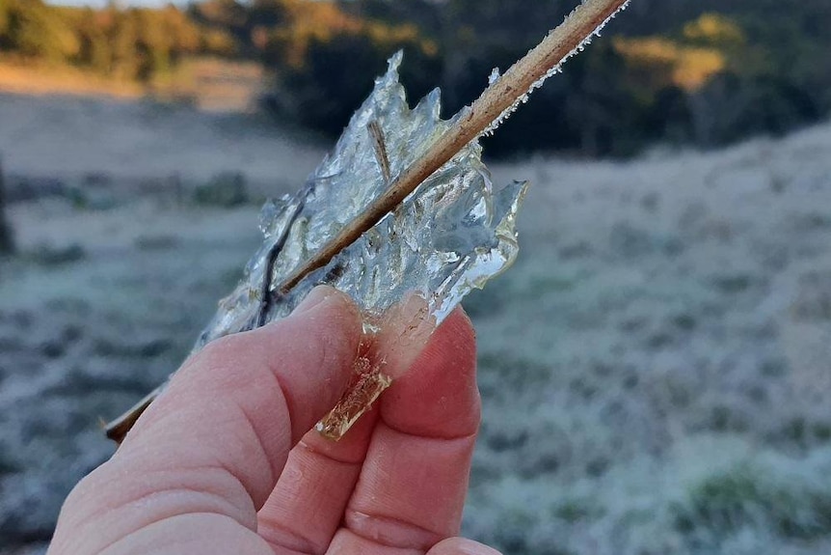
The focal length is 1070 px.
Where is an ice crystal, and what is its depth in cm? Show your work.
Location: (402, 241)
Edge pixels: (197, 343), (523, 183)
Size in pixels = √((523 - 197)² + (343 - 183)²) = 363 px
Real size ≈ 8.0 cm
Distance = focal length · real size / size in pixels = 1070 · 8.0 / 363 = 23.6 cm
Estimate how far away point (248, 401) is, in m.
0.208
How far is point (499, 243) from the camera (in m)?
0.213
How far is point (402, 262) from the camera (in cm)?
22.8
